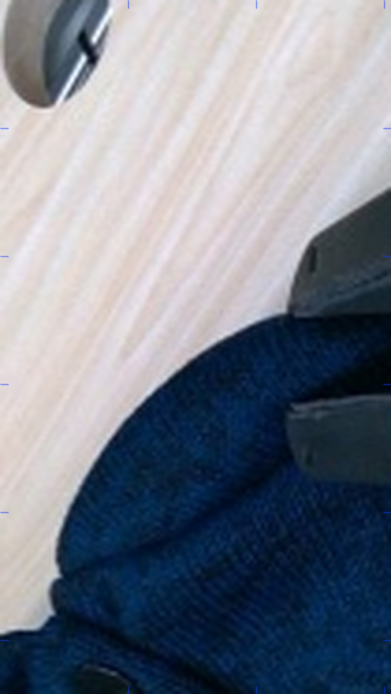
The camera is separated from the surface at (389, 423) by 0.075 meters.
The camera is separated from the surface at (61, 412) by 0.275 meters.
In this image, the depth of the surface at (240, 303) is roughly 0.235 meters.
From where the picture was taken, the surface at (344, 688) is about 0.092 meters away.
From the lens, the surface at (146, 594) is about 0.106 meters away.
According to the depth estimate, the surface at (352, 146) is 0.217 meters from the camera.
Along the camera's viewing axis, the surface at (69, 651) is 0.117 meters out.
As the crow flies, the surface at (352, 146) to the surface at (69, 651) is 0.151 meters.
